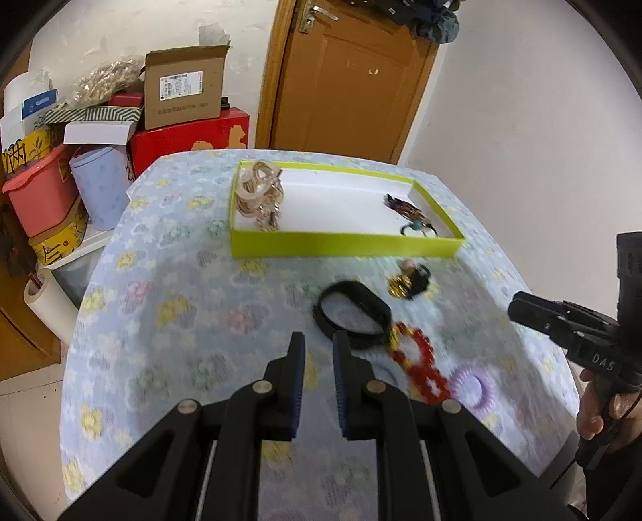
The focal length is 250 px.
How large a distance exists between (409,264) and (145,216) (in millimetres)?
312

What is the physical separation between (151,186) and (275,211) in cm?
20.3

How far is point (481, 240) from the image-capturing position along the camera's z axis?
35.6 cm

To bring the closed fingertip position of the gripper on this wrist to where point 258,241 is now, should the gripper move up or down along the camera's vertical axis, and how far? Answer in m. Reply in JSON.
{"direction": "up", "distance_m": 0.064}

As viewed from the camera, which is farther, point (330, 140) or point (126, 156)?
point (330, 140)

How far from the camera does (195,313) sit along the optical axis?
17.6 centimetres

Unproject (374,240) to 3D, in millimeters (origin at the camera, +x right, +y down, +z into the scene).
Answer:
(57, -35, 242)

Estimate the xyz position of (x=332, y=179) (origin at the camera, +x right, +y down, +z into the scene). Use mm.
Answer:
(22, -140, 342)

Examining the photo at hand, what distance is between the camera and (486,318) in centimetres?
23.6

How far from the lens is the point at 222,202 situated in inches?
10.89

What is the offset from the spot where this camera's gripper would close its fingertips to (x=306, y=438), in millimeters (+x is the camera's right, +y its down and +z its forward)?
(-7, 70, 3)

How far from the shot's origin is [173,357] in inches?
5.86

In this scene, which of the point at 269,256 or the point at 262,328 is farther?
the point at 269,256

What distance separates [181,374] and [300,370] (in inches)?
4.15

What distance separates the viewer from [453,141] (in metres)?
1.08

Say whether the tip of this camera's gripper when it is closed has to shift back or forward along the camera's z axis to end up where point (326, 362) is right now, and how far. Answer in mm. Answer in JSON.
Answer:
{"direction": "forward", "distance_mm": 43}

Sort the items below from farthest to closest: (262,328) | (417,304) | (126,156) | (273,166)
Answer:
(126,156), (273,166), (417,304), (262,328)

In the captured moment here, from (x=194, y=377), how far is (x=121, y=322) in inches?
3.23

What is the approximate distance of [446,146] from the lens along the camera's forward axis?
1.13m

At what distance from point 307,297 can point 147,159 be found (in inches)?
28.46

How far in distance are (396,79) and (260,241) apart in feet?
4.15

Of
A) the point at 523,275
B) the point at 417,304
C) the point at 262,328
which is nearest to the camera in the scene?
the point at 262,328

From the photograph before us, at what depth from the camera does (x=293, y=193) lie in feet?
1.04

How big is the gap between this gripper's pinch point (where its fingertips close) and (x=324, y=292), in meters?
0.08

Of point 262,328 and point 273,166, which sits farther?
point 273,166

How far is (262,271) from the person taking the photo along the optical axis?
219 millimetres

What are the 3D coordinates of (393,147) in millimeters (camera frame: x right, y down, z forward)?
(450, -761, 1284)
